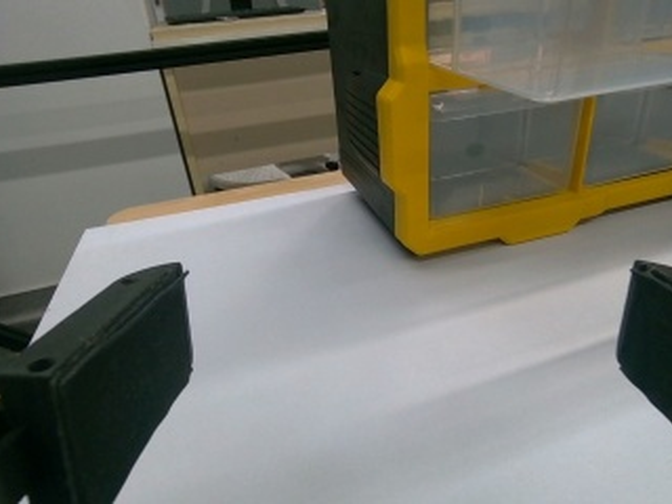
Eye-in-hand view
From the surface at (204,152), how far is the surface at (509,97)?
Around 1242 millimeters
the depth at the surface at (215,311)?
Around 274 millimeters
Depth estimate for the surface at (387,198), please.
Around 302 millimeters
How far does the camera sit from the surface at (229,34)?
Around 1252 millimeters
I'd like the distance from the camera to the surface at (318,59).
Around 1366 millimeters
